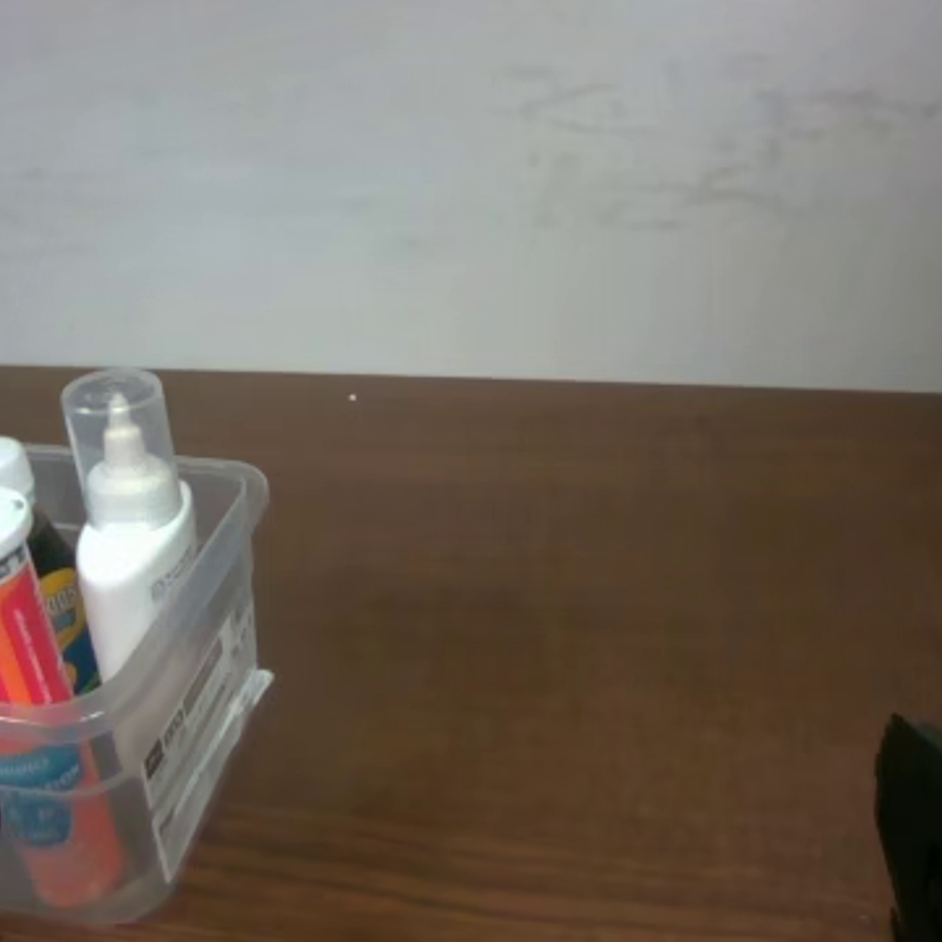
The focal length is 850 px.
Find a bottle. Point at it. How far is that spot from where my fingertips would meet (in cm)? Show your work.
Where the fingertips would meet: pixel (398, 779), depth ≈ 9.5 cm
Bottle: pixel (137, 540), depth ≈ 27.2 cm
Forward = object depth − fingertip depth = 27.2 − 9.5 = 17.7 cm
Right of the fingertips ≈ -8.4 cm
Down from the fingertips ≈ -1.2 cm
Distance = √(forward² + right² + down²) = √(17.7² + (-8.4)² + (-1.2)²) = 19.6 cm
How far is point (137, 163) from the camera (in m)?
0.596
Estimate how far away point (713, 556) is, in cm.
42.7
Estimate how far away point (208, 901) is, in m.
0.268
